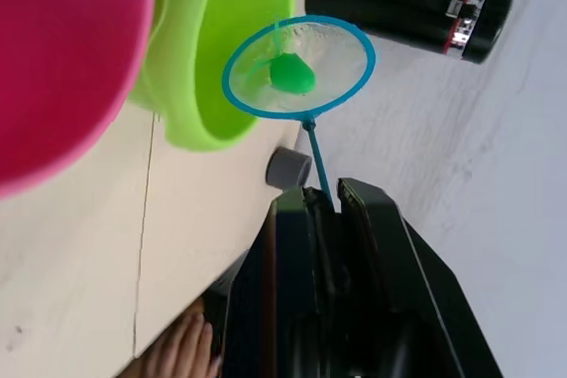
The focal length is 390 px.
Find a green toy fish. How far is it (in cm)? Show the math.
Location: (291, 73)
Edge pixels: (269, 73), (313, 73)
Span in pixels = 313 - 269 = 44 px
True span ~ 2.2 cm
Distance = focal length * true span / span in pixels = 390 * 2.2 / 44 = 19.5 cm
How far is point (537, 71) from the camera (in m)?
0.57
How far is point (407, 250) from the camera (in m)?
0.07
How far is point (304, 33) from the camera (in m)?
0.19
